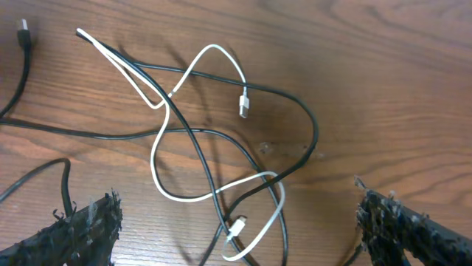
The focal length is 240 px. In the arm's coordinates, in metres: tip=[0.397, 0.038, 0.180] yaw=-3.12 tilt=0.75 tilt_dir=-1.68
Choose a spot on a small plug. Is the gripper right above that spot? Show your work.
Small plug: pixel (23, 35)
Spot straight below the gripper: (215, 212)
Offset right in the image: about -0.245 m
Offset up in the image: about 0.207 m
Image right, in the arm's axes = (cos(yaw), sin(yaw)) = (cos(-3.12), sin(-3.12)) = (-1.000, -0.022)
Image up, in the arm's axes = (-sin(yaw), cos(yaw)) = (0.022, -1.000)
Move = offset right * image right + offset up * image up = -0.245 * (-1.000, -0.022) + 0.207 * (0.022, -1.000) = (0.250, -0.202) m
Goal = tip + move = (0.397, 0.038) + (0.250, -0.202) = (0.647, -0.164) m
Length of the move = sqrt(0.250^2 + (-0.202)^2) = 0.321 m
Lined up (within 0.02 m)? 0.321 >= 0.02, so no
